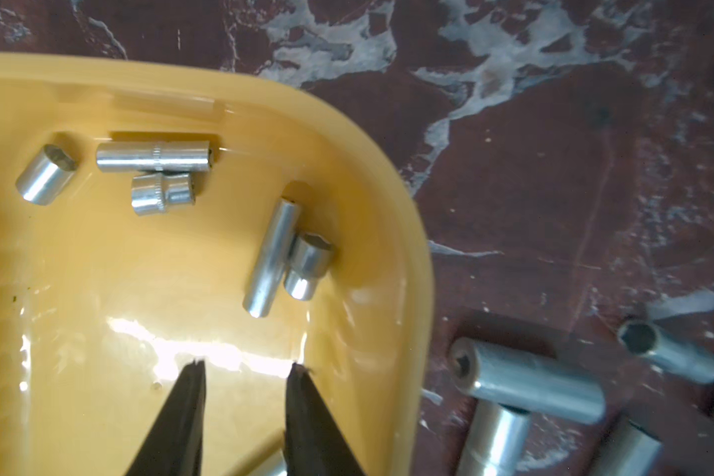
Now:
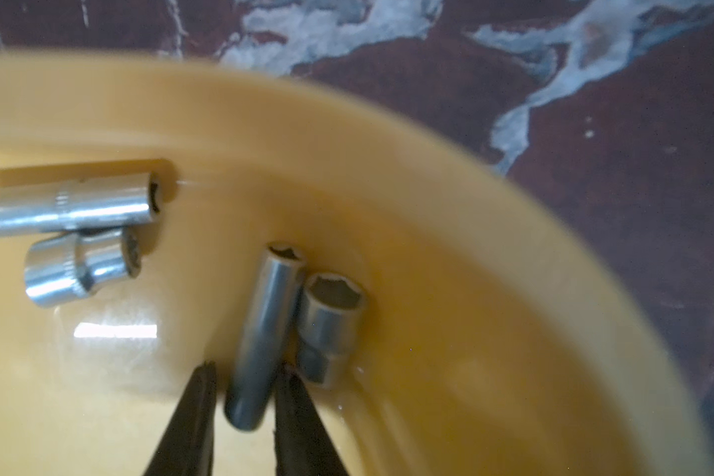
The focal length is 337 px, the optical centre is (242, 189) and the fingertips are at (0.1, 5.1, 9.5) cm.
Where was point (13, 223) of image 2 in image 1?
[125, 162]
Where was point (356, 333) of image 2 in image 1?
[326, 264]
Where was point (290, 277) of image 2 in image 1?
[292, 217]
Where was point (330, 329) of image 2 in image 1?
[310, 261]
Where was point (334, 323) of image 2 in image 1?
[313, 258]
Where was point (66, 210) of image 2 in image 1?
[158, 157]
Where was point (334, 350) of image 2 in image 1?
[312, 274]
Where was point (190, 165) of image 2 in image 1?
[234, 136]
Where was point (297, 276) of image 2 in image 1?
[296, 218]
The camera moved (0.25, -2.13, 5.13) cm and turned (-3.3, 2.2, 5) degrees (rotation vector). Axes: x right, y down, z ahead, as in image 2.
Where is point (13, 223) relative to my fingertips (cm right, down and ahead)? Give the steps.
In image 1: (125, 162)
Lens distortion: small
Without the rotation = (125, 162) rotated by (3.3, -2.2, -5) degrees = (107, 153)
Disparity in x = 107 - 13 = 94 px
Pixels from centre = 107 - 242 = -135 px
Depth = (focal length × move right - pixels from centre × move ahead) / disparity = (337 × 0.25 - (-135) × 5.13) / 94 = (84.25 - (-692.55)) / 94 = 776.8 / 94 = 8.3 cm
Right of the camera = (x - centre x) × depth / focal length = (13 - 242) × 8.3 / 337 = -5.6 cm
Down from the camera = (y - centre y) × depth / focal length = (223 - 189) × 8.3 / 337 = 0.8 cm
From the fingertips = (right, down, depth) - fingertips = (-5.6, 0.8, 8.3) - (0.1, 5.1, 9.5) = (-5.7, -4.3, -1.2) cm
Would closing now pinch that exact spot? no
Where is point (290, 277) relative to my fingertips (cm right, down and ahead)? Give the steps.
In image 1: (292, 217)
Lens distortion: small
Without the rotation = (292, 217) rotated by (3.3, -2.2, -5) degrees = (280, 194)
Disparity in y = 194 - 277 = -83 px
Pixels from centre = 194 - 189 = 5 px
Depth = (focal length × move down - pixels from centre × move ahead) / disparity = (337 × (-2.13) - 5 × 5.13) / (-83) = (-717.81 - 25.65) / (-83) = -743.46 / (-83) = 9.0 cm
Right of the camera = (x - centre x) × depth / focal length = (290 - 242) × 9.0 / 337 = 1.3 cm
Down from the camera = (y - centre y) × depth / focal length = (277 - 189) × 9.0 / 337 = 2.4 cm
From the fingertips = (right, down, depth) - fingertips = (1.3, 2.4, 9.0) - (0.1, 5.1, 9.5) = (1.2, -2.7, -0.5) cm
Would closing now pinch that exact spot? no
